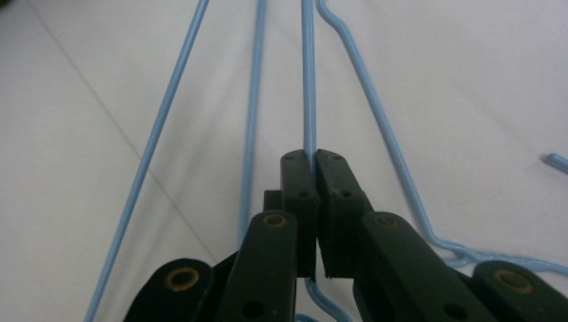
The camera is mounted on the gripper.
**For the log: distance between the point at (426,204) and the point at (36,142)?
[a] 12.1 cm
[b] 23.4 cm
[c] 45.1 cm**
[b]

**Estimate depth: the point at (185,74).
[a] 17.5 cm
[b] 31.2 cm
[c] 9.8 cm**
[a]

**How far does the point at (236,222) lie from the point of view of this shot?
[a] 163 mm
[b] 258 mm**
[a]

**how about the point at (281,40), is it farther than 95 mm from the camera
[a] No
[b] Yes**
[b]

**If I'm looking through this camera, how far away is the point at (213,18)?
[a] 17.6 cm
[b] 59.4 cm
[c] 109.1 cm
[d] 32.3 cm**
[a]

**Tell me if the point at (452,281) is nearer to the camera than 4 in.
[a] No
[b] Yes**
[b]

